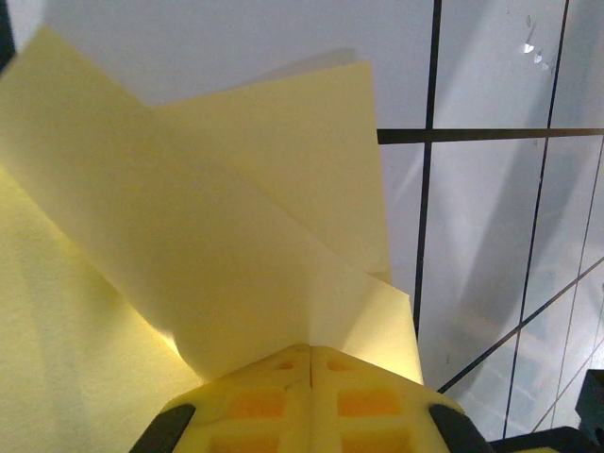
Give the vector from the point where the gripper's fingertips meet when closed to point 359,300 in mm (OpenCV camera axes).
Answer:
(15, -14, 9)

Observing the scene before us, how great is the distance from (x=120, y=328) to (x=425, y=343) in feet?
0.35

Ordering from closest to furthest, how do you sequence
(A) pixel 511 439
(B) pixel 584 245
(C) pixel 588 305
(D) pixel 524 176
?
(A) pixel 511 439 → (D) pixel 524 176 → (B) pixel 584 245 → (C) pixel 588 305

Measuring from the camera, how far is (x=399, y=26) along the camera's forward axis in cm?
9.5

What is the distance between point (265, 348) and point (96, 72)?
0.204ft

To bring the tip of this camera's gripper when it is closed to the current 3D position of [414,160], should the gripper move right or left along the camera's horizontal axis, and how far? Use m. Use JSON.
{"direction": "right", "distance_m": 0.032}

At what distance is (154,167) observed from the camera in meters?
0.06

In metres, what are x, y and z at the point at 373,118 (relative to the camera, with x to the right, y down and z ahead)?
(0.018, -0.028, 0.095)

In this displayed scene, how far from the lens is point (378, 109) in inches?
3.75

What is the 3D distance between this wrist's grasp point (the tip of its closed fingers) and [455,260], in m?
0.07

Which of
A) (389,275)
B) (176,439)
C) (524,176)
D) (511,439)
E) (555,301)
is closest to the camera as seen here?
(176,439)

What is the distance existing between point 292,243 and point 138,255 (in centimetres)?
3.4

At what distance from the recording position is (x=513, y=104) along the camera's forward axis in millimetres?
144

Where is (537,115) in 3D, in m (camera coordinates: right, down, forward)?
(0.103, -0.049, 0.161)

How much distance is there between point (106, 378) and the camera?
0.06 meters

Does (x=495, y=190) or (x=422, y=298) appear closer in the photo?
(x=422, y=298)

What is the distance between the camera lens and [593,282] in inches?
11.52

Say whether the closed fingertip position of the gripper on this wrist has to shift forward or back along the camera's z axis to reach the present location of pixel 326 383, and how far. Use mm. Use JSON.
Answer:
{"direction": "back", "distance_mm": 22}

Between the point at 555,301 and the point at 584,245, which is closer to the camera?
the point at 555,301

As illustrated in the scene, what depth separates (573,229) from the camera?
230 mm

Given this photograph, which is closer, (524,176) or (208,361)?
(208,361)

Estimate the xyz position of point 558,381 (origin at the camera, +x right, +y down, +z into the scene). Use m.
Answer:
(0.195, 0.116, 0.279)

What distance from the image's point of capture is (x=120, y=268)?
2.41 inches

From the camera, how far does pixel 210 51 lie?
6.5 centimetres

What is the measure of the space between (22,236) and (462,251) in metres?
0.13

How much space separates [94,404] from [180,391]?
1.5 cm

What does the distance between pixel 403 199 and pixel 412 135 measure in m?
0.02
